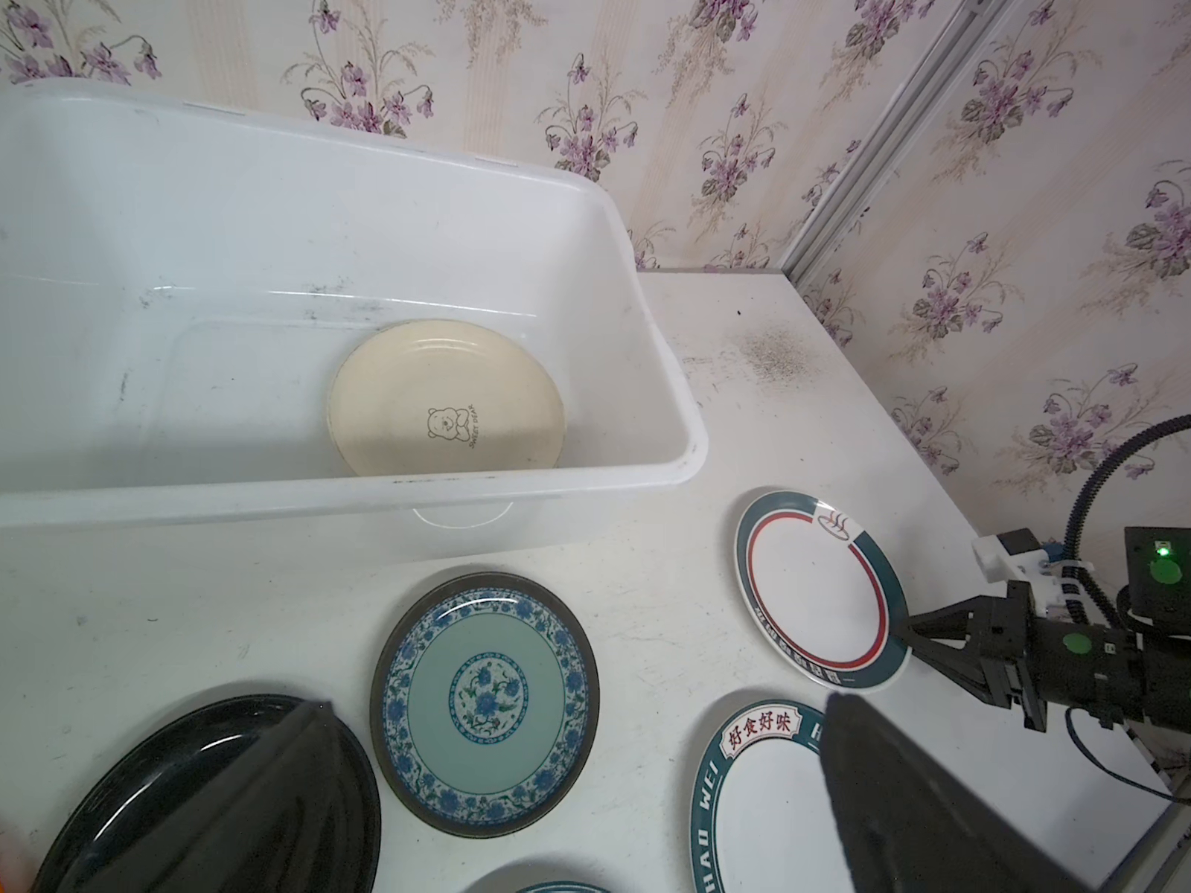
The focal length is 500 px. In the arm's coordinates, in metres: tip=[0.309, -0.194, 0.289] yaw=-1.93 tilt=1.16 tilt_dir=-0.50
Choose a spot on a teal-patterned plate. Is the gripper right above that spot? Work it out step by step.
Teal-patterned plate: pixel (487, 701)
Where the gripper would land: (453, 816)
Offset right in the picture ≈ 0.014 m
Offset up in the picture ≈ 0.061 m
Picture right, in the arm's axes = (cos(yaw), sin(yaw)) = (cos(-1.93), sin(-1.93)) = (-0.352, -0.936)
Picture up, in the arm's axes = (-sin(yaw), cos(yaw)) = (0.936, -0.352)
Move = offset right × picture right + offset up × picture up = 0.014 × (-0.352, -0.936) + 0.061 × (0.936, -0.352) = (0.052, -0.035) m
New position = tip + move = (0.309, -0.194) + (0.052, -0.035) = (0.361, -0.229) m
Length of the move = √(0.052² + (-0.035)²) = 0.063 m
Lined up (within 0.02 m)? 0.063 ≥ 0.02, so no
